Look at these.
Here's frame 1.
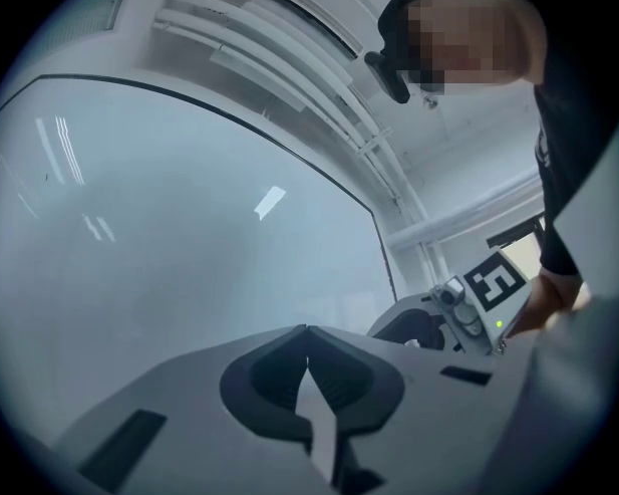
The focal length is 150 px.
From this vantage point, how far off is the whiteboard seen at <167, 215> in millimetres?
126 mm
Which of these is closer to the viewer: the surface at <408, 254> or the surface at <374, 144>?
the surface at <374, 144>
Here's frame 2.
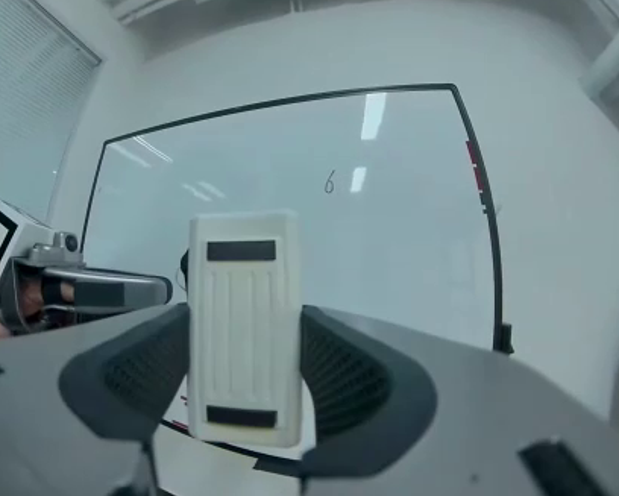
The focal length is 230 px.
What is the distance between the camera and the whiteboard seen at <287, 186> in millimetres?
537 mm
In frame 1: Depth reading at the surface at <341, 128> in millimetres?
1181 mm
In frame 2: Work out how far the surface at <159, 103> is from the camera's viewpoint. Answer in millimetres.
964 mm
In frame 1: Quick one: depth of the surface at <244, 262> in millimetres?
171 mm
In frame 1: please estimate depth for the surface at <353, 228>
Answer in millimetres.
428 mm
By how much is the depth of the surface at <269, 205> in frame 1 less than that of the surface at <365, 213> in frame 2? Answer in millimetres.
285 mm
